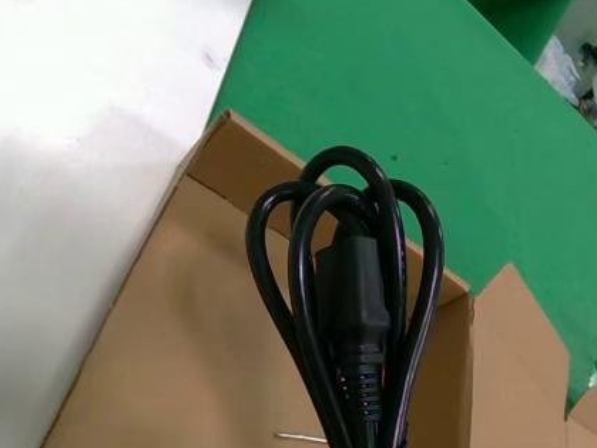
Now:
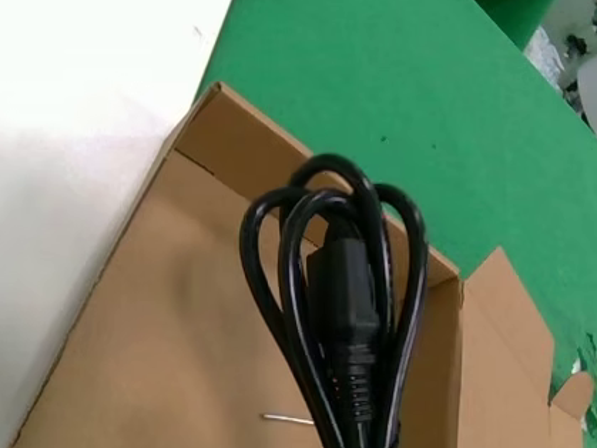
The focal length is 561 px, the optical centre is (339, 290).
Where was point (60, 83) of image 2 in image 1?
[77, 114]
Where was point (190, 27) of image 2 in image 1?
[199, 53]
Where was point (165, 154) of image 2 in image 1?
[178, 180]
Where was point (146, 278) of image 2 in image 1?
[160, 301]
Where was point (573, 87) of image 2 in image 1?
[589, 96]
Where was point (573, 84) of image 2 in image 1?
[589, 93]
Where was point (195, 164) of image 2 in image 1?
[208, 188]
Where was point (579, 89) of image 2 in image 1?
[595, 97]
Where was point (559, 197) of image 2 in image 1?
[573, 209]
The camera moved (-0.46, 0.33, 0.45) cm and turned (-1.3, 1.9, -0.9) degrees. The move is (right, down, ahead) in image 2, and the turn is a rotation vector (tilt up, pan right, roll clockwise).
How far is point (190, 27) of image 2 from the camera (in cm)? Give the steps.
In image 1: (199, 53)
Lens distortion: small
Corrected for the turn = (199, 53) rotated by (1.3, -1.9, 0.9) degrees = (181, 33)
Disparity in x = 181 - 190 = -9 px, too small to triangulate
Estimated depth ~ 32.5 cm
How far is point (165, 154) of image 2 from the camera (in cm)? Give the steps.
In image 1: (178, 180)
Lens distortion: small
Corrected for the turn = (178, 180) rotated by (1.3, -1.9, 0.9) degrees = (159, 163)
Disparity in y = 163 - 154 = 9 px, too small to triangulate
Estimated depth ~ 25.5 cm
